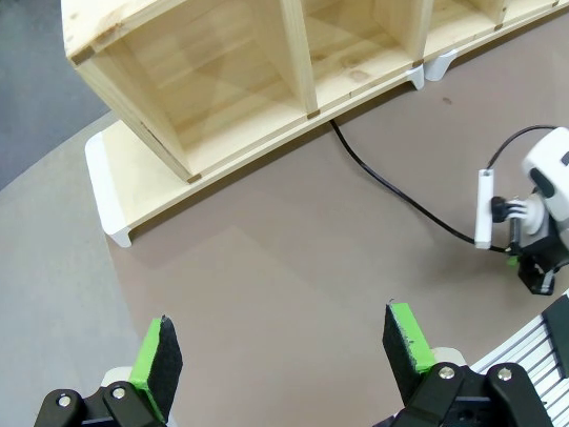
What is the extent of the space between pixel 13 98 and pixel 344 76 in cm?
241.1

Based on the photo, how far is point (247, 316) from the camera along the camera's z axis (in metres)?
0.509

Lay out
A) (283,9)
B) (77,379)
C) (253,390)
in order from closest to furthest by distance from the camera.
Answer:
(283,9)
(253,390)
(77,379)

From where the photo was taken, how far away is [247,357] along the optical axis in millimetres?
492

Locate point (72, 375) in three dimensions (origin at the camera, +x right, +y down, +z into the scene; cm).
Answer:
(-89.8, 68.3, 133.4)

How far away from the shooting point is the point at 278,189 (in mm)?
558

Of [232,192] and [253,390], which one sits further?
[232,192]

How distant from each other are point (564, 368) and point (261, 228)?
591 millimetres

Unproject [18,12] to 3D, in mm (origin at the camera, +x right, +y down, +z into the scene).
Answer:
(-2271, -1678, 2333)

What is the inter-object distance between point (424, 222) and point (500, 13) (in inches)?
14.79

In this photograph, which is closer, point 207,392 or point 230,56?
point 207,392

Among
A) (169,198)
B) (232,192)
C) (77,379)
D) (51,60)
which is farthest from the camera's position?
(51,60)

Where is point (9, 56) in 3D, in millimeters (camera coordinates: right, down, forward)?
(-2044, -1143, 2129)

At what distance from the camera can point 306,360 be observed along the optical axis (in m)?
0.479

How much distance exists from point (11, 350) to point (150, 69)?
1661 mm

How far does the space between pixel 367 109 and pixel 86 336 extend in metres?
1.412

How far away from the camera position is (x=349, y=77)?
1.702 feet

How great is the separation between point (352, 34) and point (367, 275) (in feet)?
1.200

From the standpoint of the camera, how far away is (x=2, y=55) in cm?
216.0

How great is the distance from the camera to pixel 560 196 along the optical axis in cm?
27.3

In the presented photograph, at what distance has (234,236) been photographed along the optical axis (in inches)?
21.59

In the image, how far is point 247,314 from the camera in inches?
20.06
